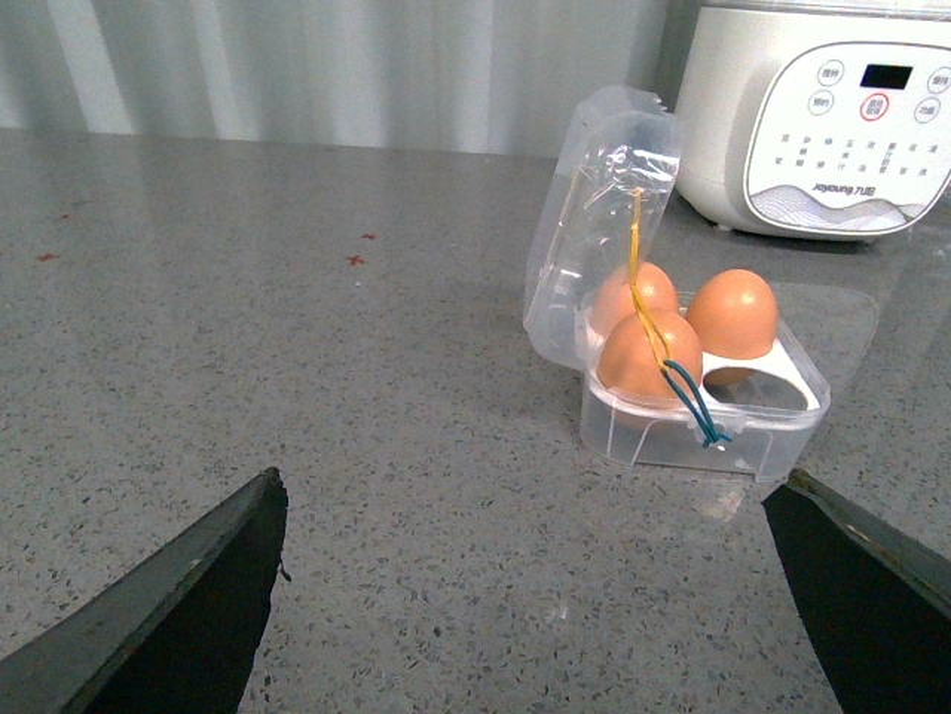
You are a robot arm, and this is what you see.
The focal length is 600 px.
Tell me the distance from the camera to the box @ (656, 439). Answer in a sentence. The estimated depth of the box @ (656, 439) from the camera is 9.5 inches.
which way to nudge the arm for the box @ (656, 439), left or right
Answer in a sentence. To reach the box @ (656, 439), the hand has to go right.
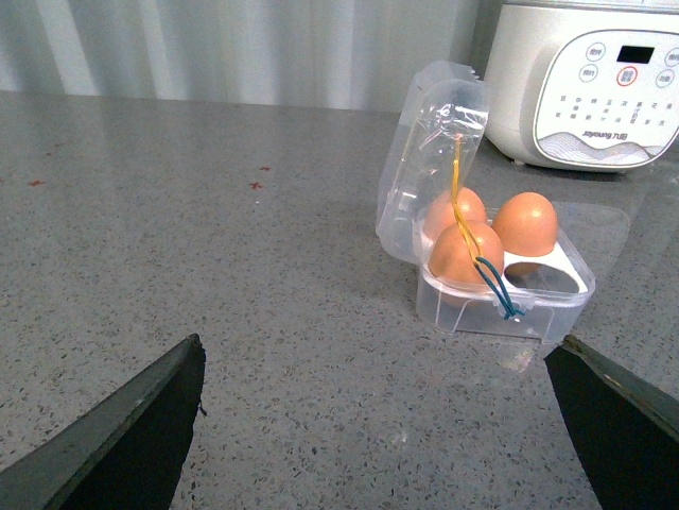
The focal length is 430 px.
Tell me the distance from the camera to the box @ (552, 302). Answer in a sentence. The estimated depth of the box @ (552, 302) from the camera is 9.0 inches.
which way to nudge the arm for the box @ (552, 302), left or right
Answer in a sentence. To reach the box @ (552, 302), the hand has to go right.
